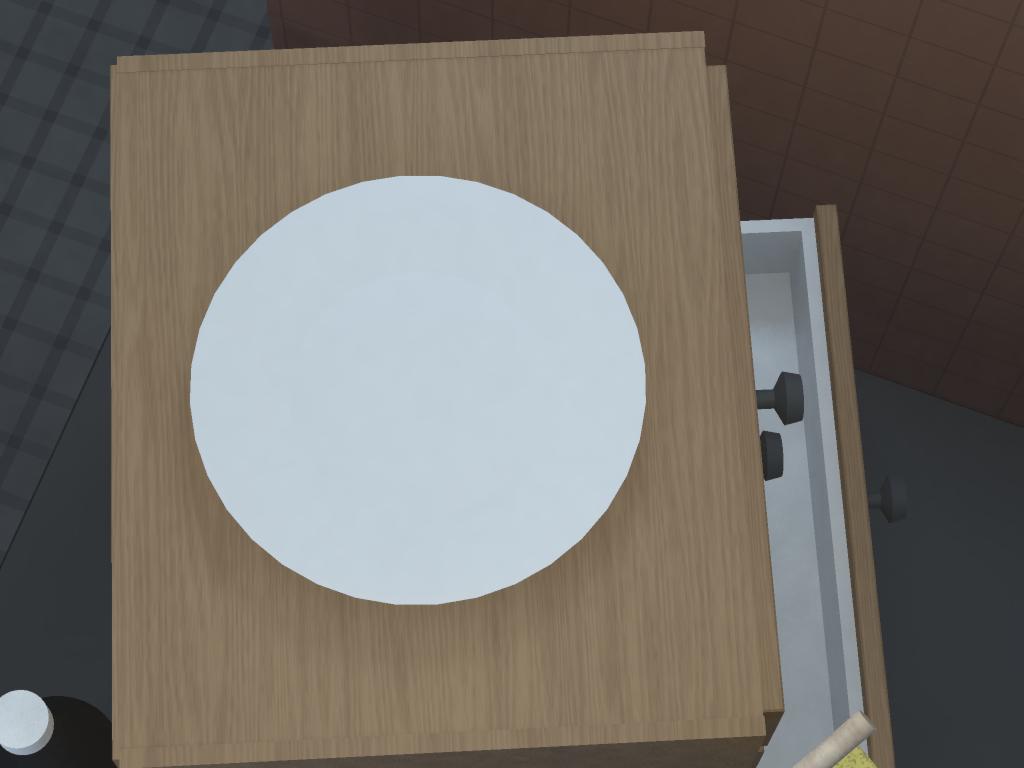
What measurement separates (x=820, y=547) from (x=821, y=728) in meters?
0.106

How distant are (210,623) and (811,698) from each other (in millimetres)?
430

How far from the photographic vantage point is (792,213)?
1849 millimetres

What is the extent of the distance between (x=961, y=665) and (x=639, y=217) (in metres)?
0.471

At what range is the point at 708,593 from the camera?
1246mm

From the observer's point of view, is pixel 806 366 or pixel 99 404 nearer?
pixel 806 366

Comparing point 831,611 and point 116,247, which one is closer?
point 116,247

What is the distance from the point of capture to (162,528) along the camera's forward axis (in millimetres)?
1254

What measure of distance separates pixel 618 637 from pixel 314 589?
14.7 cm

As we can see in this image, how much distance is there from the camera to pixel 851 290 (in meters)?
1.934

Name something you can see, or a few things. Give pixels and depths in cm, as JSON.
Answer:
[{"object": "plate", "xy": [417, 390], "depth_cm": 127.5}]

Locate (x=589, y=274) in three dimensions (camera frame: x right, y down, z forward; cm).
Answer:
(3.8, -5.4, 128.5)

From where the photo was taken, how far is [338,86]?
4.377 feet

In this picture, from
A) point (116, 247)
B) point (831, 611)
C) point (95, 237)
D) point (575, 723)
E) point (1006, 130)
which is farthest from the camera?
point (95, 237)

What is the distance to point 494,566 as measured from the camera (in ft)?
4.050

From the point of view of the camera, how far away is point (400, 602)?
1.226 metres

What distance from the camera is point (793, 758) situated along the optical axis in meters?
1.506

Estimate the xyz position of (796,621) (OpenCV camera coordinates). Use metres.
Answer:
(0.168, 0.140, 1.533)
